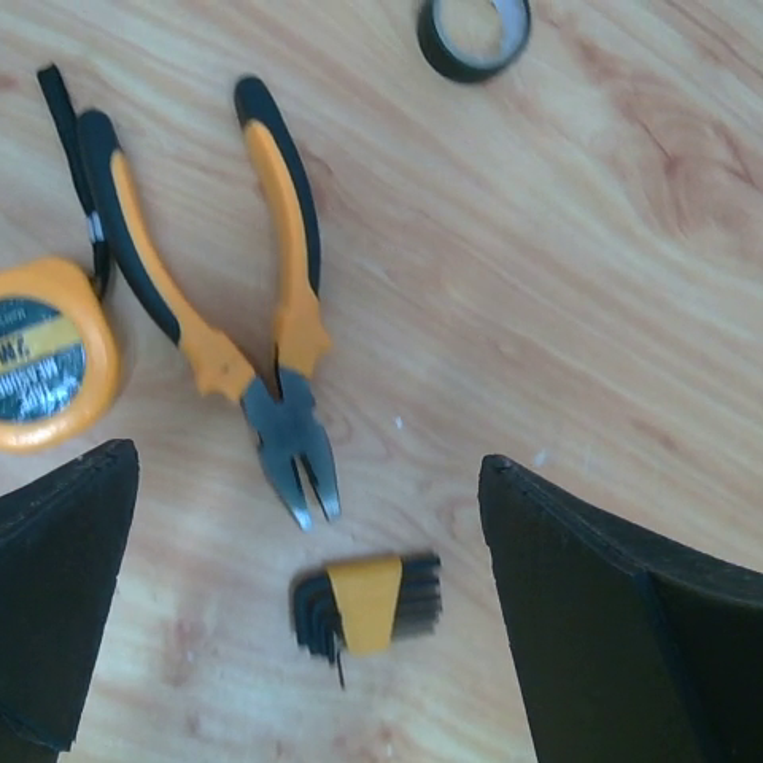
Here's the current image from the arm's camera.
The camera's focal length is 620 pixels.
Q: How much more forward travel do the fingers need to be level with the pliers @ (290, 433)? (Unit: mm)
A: 47 mm
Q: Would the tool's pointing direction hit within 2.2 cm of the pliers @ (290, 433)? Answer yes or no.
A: no
